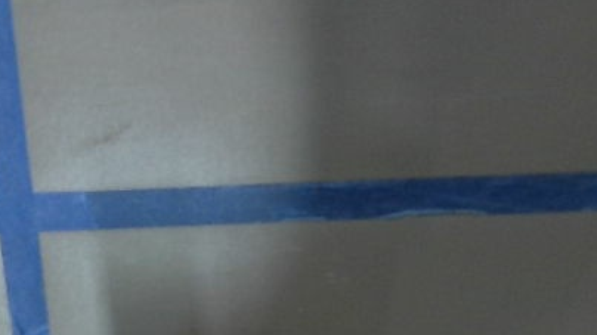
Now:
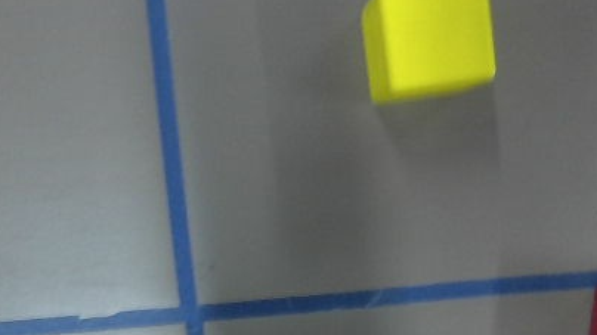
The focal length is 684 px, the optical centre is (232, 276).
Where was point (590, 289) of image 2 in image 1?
out of view
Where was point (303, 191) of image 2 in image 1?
out of view
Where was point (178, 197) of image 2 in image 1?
out of view
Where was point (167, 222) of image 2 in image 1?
out of view
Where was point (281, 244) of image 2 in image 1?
out of view
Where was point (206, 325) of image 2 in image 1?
out of view
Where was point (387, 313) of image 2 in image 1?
out of view
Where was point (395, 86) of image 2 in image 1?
out of view
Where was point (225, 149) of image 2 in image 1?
out of view
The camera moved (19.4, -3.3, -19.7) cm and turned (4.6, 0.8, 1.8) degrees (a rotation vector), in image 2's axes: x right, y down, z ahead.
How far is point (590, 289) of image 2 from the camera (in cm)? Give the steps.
In image 1: out of view, so can't triangulate
Depth: about 38.5 cm
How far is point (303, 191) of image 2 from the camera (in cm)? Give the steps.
In image 1: out of view, so can't triangulate
Depth: about 37.6 cm
